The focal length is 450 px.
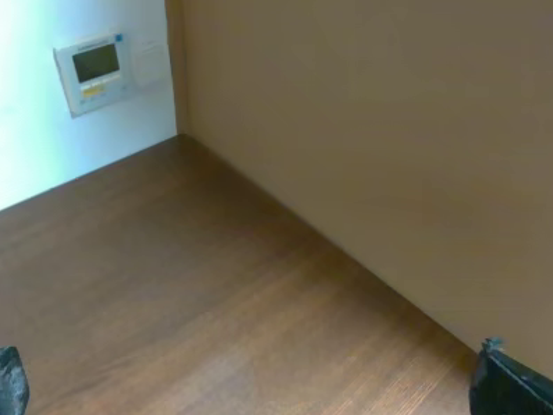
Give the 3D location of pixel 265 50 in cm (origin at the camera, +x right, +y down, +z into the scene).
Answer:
(-1.9, -24.6, 70.8)

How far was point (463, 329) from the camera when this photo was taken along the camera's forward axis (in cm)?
64.9

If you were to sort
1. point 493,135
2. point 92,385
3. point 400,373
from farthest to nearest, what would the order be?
1. point 400,373
2. point 92,385
3. point 493,135

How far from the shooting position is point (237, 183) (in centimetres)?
89.4

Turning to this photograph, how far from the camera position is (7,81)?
69.5cm

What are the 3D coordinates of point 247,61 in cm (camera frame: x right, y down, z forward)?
(-5.0, -24.3, 75.3)

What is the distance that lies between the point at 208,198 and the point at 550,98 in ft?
1.897

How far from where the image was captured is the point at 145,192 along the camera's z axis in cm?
85.7

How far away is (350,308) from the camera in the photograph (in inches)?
27.21

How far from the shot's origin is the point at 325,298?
70.1 centimetres

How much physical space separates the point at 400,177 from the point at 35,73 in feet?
1.970

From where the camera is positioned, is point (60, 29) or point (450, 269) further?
point (60, 29)

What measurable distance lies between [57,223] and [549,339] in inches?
29.86

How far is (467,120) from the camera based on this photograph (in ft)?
1.668

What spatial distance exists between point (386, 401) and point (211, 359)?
23.5 centimetres

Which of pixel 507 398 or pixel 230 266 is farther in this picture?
pixel 230 266

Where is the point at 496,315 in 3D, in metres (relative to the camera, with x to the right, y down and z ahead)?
(0.281, 0.138, 0.596)

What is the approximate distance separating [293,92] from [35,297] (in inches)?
19.83

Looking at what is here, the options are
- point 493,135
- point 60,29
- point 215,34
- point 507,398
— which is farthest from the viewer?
point 215,34

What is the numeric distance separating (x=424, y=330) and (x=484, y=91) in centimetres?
35.5

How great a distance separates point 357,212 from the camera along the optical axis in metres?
0.711

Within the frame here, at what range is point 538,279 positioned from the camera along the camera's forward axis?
1.729 feet

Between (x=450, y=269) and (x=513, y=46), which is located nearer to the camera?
(x=513, y=46)
